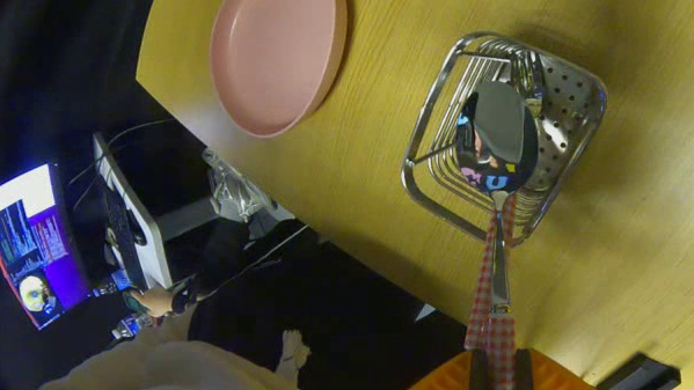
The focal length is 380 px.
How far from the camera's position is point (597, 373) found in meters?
0.26

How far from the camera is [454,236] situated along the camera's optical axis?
0.999 feet

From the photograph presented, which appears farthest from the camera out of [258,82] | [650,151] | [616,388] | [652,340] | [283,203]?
[283,203]

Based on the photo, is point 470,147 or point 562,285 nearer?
point 470,147

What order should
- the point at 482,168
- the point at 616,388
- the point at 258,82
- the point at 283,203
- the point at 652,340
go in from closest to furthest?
the point at 482,168 < the point at 652,340 < the point at 616,388 < the point at 258,82 < the point at 283,203

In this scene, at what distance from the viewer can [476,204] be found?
265mm

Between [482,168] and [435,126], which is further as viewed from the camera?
[435,126]

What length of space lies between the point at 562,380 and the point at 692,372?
0.860ft

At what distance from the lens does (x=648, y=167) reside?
0.608 feet

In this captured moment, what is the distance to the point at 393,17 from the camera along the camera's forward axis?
276 millimetres

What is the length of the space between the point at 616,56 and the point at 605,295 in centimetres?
20.7

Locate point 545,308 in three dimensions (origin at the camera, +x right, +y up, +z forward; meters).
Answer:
(0.157, -0.110, 0.270)

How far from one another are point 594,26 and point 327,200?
298 millimetres

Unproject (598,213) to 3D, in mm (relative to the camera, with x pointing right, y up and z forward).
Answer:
(169, -14, 218)

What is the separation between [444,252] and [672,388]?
0.848 feet

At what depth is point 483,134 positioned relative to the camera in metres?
0.15

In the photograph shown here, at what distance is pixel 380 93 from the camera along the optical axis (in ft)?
1.00

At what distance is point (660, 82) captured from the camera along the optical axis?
16.4cm

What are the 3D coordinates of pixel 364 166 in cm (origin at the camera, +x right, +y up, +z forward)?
(1.5, 2.9, 34.2)

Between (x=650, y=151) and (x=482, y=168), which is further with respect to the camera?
(x=650, y=151)

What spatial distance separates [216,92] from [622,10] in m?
0.41

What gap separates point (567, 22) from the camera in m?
0.19

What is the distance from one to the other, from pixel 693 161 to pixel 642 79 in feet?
0.23
